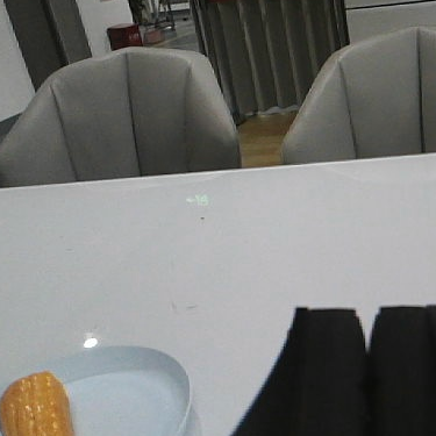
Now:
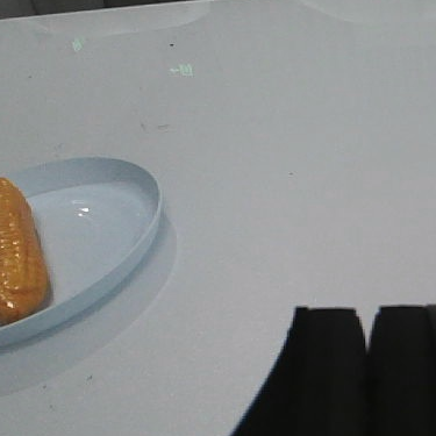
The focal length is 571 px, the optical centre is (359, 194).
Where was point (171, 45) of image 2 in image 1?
[201, 218]
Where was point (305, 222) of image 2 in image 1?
hidden
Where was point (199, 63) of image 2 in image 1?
[227, 237]
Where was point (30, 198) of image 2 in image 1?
[66, 385]
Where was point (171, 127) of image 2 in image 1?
[200, 307]
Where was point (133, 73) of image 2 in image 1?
[165, 247]
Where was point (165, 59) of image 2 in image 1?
[196, 233]
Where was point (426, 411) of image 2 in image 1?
on the gripper
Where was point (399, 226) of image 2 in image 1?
hidden
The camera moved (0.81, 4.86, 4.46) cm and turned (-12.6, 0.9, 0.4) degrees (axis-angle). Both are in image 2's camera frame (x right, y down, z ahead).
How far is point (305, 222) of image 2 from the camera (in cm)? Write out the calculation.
In image 1: hidden, so can't triangulate
Depth by eye ≈ 38.9 cm
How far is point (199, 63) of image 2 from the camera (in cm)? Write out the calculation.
In image 1: (227, 237)
Lens distortion: small
Corrected for the turn = (227, 237) rotated by (12.6, -0.9, -0.4) degrees = (216, 112)
Disparity in y = 112 − 63 = 49 px
Pixels from centre = 112 − 194 = -82 px
Depth = (focal length × move down − pixels from centre × move ahead) ÷ disparity = (571 × 4.86 − (-82) × 4.46) ÷ 49 = (2775.06 − (-365.72)) ÷ 49 = 3140.78 ÷ 49 = 64.1 cm
